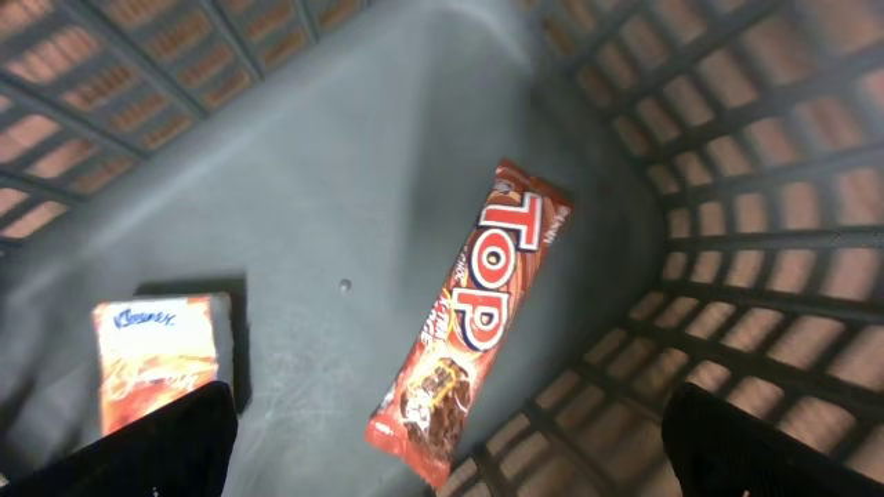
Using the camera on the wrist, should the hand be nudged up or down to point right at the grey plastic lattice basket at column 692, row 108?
Direction: up.
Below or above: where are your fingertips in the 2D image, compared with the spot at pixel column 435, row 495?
In the 2D image, the fingertips are above the spot at pixel column 435, row 495.
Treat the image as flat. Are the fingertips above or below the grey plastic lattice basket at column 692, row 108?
The fingertips appear below the grey plastic lattice basket at column 692, row 108 in the image.
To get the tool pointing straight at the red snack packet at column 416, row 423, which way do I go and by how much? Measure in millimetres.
You'd go 15mm left and 118mm down.
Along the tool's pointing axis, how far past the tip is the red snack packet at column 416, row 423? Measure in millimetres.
Around 104mm to go.
